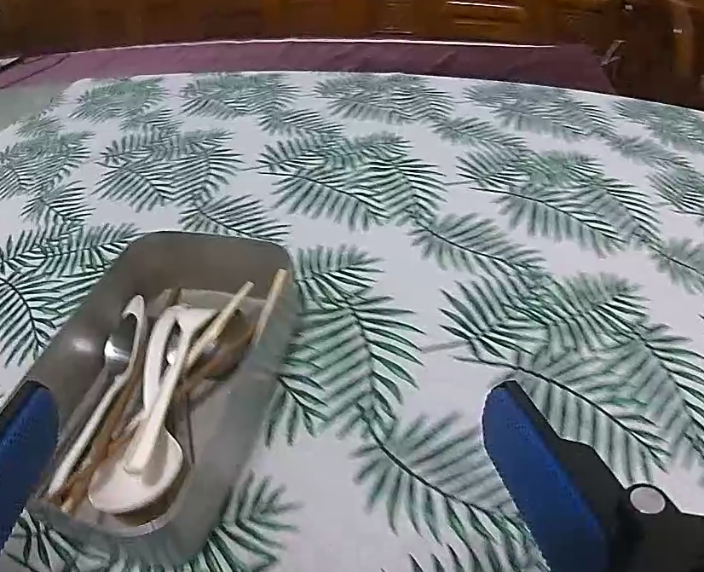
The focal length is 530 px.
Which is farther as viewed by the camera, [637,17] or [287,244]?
[637,17]

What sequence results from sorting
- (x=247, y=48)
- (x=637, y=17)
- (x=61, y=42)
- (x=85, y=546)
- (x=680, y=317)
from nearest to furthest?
(x=85, y=546) < (x=680, y=317) < (x=637, y=17) < (x=247, y=48) < (x=61, y=42)

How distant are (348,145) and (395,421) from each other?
34.9 centimetres

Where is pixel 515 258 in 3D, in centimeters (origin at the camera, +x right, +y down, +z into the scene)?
(13.0, -2.0, 40.5)

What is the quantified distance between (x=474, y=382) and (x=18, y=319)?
0.350m

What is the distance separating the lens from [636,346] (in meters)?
0.329

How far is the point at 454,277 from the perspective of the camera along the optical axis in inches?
15.36

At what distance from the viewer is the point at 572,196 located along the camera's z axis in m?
0.468

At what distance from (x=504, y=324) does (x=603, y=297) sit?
0.289 ft

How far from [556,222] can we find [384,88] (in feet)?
1.165

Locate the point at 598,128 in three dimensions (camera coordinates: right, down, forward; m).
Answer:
(0.311, -0.184, 0.578)

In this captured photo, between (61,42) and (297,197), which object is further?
(61,42)

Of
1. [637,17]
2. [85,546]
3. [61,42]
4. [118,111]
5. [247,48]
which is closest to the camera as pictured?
[85,546]

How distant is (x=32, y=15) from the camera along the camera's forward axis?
148.4 cm

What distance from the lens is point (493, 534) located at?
0.243 m

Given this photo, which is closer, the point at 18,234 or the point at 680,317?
the point at 680,317

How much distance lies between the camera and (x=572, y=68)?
1.047 m

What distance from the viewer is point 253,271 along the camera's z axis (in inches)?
14.03

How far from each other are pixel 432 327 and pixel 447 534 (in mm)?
146

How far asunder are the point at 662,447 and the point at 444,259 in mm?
218

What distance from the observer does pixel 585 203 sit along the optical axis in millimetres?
460

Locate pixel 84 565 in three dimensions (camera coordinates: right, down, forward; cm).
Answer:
(-13.4, 15.3, 22.4)

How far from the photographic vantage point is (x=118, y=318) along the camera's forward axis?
1.117 ft
